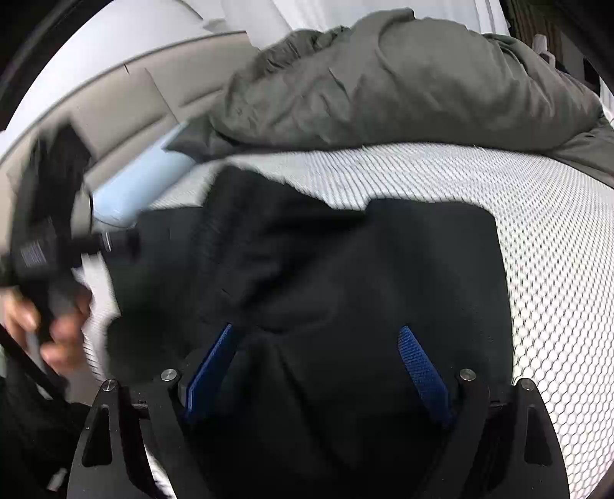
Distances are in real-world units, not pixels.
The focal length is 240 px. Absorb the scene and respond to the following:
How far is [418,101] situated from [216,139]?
62.3cm

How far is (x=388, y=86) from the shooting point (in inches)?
13.26

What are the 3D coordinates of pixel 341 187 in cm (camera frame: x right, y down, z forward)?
(3.7, -10.7, 32.5)

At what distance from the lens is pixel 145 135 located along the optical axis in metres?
0.931

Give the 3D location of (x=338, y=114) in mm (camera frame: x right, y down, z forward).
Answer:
(48, -305, 419)

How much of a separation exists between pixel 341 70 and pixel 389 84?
13.1 centimetres

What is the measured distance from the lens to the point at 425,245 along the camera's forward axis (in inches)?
6.77

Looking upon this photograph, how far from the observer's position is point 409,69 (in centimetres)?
29.9

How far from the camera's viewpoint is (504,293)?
0.130 metres

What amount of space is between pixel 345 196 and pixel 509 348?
0.256 meters

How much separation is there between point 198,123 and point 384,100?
69.7 centimetres

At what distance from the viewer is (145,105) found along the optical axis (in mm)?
872

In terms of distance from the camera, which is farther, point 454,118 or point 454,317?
point 454,118

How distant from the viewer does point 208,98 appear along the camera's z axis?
116.5 centimetres

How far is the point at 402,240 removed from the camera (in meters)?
0.182

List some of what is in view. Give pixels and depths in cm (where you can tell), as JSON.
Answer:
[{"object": "light blue pillow", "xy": [138, 188], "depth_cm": 57.5}, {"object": "black pants", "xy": [345, 268]}, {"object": "beige headboard", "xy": [114, 111]}]

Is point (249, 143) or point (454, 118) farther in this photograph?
point (249, 143)

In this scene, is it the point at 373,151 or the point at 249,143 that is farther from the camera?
the point at 249,143
